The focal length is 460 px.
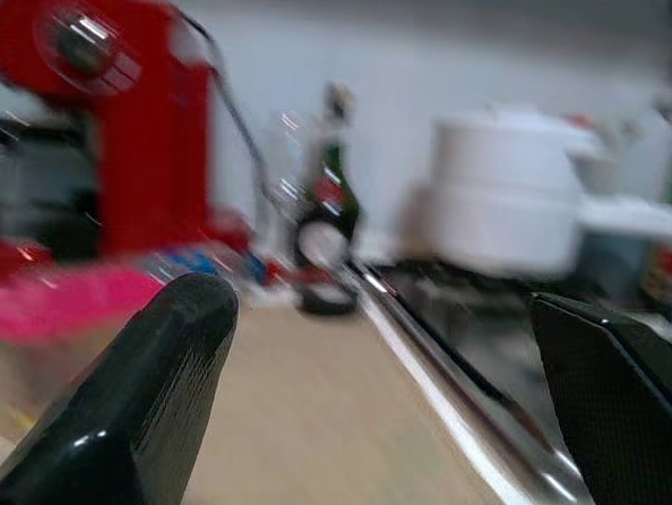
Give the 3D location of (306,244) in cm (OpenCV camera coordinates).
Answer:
(-4.1, -1.2, 62.0)

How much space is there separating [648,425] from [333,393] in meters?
0.27

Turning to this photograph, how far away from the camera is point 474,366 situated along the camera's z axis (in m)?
0.36

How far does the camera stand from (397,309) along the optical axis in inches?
19.39

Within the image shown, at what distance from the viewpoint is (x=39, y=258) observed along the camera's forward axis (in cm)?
46.4

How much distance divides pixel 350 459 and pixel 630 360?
206mm

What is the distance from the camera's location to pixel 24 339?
223mm

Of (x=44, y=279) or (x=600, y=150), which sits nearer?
(x=44, y=279)

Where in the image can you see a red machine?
(139, 133)

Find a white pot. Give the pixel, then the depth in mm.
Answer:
[511, 200], 522 mm

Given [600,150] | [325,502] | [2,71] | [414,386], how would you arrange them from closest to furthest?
1. [325,502]
2. [414,386]
3. [2,71]
4. [600,150]

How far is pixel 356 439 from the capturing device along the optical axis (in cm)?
26.5

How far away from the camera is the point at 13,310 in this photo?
0.23 meters

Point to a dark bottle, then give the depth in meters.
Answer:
(328, 211), 0.614 meters

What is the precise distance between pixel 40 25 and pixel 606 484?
0.53 metres

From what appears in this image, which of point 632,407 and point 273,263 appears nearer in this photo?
point 632,407

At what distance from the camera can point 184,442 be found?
0.07 m

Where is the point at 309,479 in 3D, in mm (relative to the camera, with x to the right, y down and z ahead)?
(-13, 114, 228)

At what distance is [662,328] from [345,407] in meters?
0.50

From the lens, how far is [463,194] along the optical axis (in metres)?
0.55
